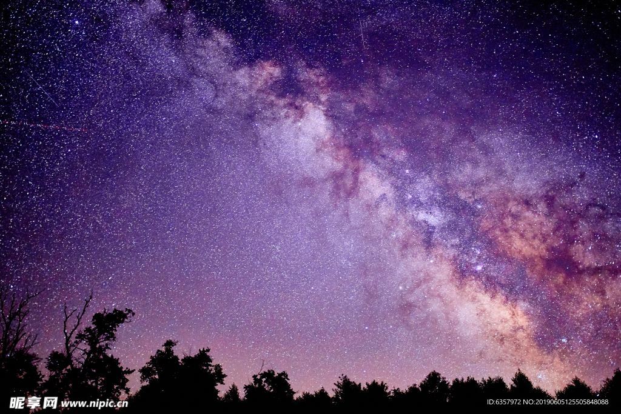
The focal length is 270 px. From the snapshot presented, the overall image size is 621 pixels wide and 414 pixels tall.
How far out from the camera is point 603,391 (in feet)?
96.5

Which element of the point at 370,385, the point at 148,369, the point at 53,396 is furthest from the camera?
the point at 370,385

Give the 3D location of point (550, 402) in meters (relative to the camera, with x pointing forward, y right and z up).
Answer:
(27.97, 24.57, -19.96)

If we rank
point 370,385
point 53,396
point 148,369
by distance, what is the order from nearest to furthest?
point 53,396 → point 148,369 → point 370,385

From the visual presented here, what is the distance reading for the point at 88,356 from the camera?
18.2m

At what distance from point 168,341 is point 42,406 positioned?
33.2ft

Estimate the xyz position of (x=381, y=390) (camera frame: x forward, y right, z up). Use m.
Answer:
(32.81, 8.54, -22.03)

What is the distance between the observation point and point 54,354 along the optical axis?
1853 centimetres

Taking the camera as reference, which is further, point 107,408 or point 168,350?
point 168,350

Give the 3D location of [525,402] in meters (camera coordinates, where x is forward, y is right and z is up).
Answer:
(28.59, 22.46, -20.40)

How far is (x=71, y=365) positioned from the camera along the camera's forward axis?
1752 centimetres

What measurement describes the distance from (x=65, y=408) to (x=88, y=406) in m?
1.21

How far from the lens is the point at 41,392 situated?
1823 centimetres

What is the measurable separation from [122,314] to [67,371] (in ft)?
13.6

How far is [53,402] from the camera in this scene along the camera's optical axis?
16.9m

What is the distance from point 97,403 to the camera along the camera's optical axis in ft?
58.2

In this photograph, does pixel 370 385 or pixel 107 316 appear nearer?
pixel 107 316

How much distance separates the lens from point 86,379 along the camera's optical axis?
17984mm

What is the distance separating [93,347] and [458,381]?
1515 inches

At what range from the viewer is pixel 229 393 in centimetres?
3556

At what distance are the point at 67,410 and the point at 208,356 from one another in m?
10.8

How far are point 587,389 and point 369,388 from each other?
22.9 m
